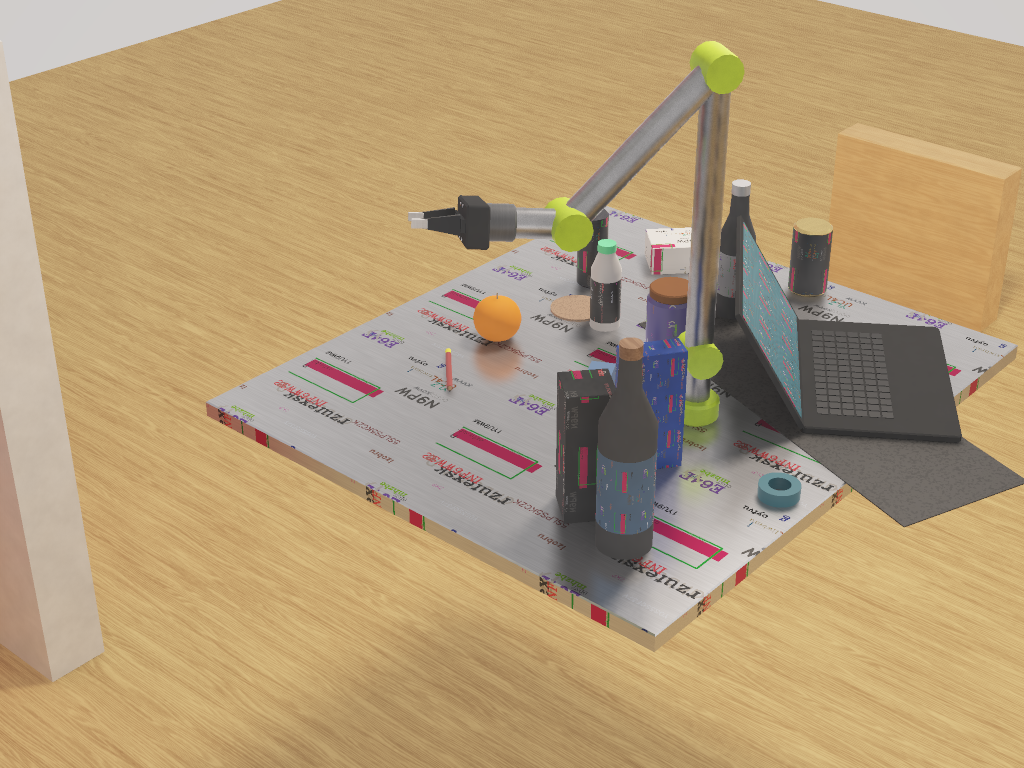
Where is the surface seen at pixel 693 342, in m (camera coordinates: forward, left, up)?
(2.321, -0.262, 0.060)

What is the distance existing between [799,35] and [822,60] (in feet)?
1.086

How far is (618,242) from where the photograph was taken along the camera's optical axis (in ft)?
9.613

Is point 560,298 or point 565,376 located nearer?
point 565,376

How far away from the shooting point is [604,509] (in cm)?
206.9

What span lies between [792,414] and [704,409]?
128 mm

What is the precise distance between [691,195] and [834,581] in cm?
215.2

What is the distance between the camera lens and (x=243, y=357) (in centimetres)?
448.5

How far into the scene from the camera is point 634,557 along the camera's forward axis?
209.4 centimetres

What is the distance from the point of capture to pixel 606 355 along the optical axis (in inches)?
100.99

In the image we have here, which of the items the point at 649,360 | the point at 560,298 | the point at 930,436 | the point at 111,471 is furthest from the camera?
the point at 111,471

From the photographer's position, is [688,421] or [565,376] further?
[688,421]

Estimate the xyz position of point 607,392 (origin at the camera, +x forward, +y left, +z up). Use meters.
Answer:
(2.075, -0.123, -0.011)

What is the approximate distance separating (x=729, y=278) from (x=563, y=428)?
25.33 inches

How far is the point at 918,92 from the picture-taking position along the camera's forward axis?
6.308 m

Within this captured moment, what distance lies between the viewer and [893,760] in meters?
3.099

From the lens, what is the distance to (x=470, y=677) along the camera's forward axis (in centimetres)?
331.3
